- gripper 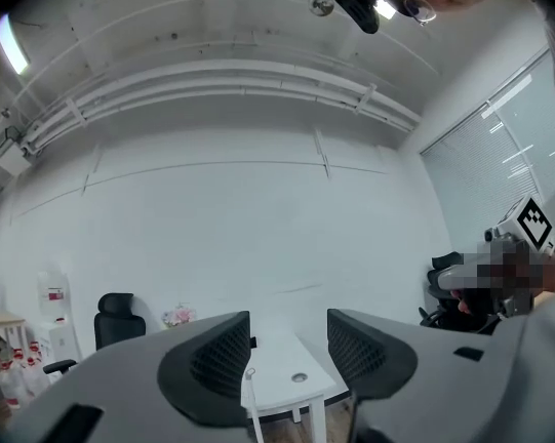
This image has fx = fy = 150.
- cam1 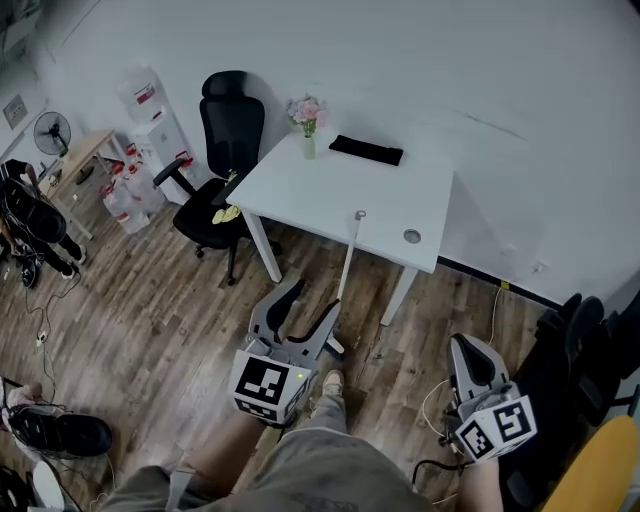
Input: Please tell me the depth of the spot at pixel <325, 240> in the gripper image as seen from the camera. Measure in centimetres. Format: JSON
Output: {"estimate_cm": 116.3}
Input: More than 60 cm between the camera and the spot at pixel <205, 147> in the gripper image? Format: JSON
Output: {"estimate": true}
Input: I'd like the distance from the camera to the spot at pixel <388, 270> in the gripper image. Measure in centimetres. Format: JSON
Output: {"estimate_cm": 116.6}
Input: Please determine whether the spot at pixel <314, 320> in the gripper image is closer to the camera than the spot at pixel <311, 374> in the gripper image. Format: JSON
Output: {"estimate": false}
